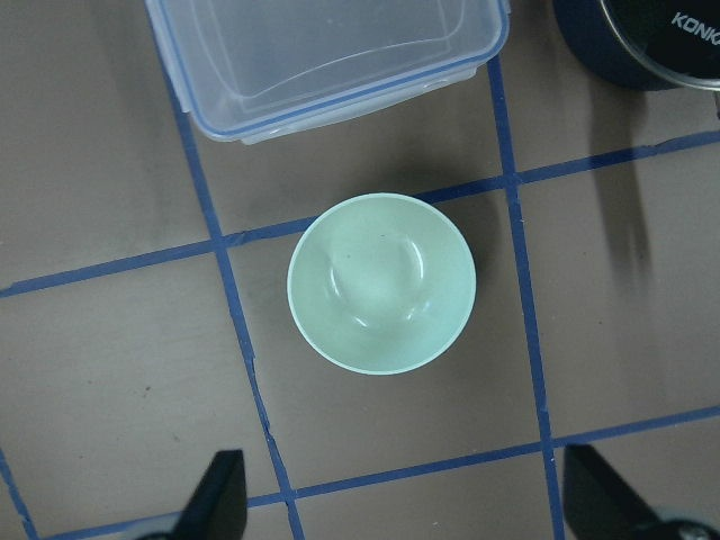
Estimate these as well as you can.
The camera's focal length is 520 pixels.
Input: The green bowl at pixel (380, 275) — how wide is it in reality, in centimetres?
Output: My estimate is 13.6 cm.
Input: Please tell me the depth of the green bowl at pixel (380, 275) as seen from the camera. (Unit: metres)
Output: It's about 0.428 m away.
